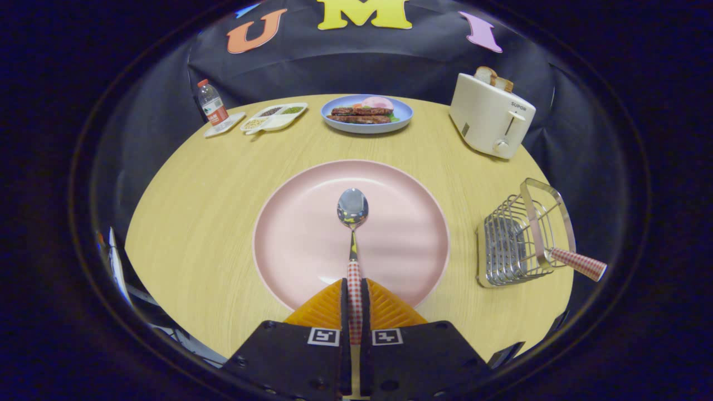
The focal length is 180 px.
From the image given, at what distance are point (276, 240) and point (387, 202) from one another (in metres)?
0.132

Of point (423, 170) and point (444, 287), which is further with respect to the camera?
point (423, 170)

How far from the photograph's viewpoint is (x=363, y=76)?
486 mm

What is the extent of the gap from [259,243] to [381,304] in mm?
127

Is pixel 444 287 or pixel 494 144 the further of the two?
pixel 494 144

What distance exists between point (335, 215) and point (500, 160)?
0.366m

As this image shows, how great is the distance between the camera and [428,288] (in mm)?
133

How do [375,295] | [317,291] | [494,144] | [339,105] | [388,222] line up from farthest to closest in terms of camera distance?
1. [339,105]
2. [494,144]
3. [388,222]
4. [317,291]
5. [375,295]

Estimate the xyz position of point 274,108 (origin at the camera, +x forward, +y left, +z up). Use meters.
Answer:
(0.387, 0.241, 0.303)

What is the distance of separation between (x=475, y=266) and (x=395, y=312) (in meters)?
0.134

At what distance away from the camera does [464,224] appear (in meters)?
0.198

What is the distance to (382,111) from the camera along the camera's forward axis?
309mm

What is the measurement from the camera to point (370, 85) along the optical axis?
519 millimetres

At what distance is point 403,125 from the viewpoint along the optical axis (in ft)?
0.994

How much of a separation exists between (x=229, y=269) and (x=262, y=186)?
0.463ft

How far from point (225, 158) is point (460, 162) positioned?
0.453 metres

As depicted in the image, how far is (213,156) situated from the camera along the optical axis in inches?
11.31

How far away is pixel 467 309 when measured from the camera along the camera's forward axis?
0.412 feet

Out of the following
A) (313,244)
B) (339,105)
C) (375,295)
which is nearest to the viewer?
(375,295)

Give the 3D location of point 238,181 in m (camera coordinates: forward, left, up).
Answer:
(0.236, 0.196, 0.041)

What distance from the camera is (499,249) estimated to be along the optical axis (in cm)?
13.6

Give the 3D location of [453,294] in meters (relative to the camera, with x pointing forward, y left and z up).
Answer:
(0.140, -0.093, -0.105)

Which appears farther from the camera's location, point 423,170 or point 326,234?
point 423,170
